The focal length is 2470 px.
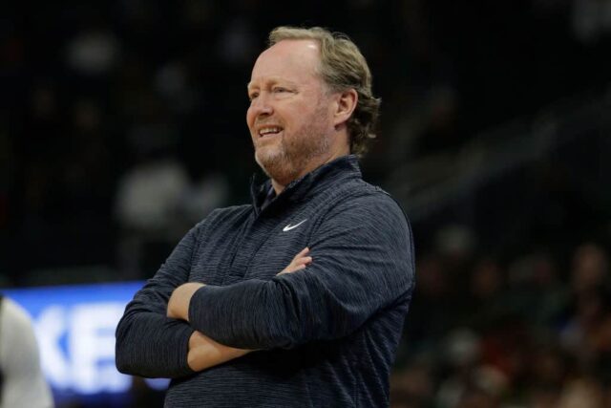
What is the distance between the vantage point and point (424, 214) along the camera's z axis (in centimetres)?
2344

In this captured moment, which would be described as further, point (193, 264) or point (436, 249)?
point (436, 249)

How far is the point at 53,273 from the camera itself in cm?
2275

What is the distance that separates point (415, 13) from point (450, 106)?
3.59 metres

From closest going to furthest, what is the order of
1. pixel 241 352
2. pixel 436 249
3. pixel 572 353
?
pixel 241 352 < pixel 572 353 < pixel 436 249

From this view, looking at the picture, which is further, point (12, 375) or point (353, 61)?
point (12, 375)

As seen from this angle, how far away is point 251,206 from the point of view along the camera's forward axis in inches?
298

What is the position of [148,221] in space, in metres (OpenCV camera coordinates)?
(-1.60, 0.18, 25.17)

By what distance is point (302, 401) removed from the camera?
21.3 feet

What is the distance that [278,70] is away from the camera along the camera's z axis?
7254mm

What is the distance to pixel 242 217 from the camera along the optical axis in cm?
752

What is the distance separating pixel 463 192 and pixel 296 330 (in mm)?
17397

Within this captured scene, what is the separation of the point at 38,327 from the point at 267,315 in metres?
15.9

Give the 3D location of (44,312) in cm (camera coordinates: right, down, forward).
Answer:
(-234, 97, 2209)

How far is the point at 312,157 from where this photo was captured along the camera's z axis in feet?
23.8

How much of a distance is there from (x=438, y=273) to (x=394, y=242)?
48.5ft

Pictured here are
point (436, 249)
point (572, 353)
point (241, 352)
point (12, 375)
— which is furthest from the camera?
point (436, 249)

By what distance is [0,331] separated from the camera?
31.3ft

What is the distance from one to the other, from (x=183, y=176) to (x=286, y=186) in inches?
735

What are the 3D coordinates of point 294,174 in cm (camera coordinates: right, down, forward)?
(-3, -9, 729)

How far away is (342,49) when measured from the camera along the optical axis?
736cm

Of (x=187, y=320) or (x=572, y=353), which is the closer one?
(x=187, y=320)

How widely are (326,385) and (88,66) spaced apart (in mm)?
22301
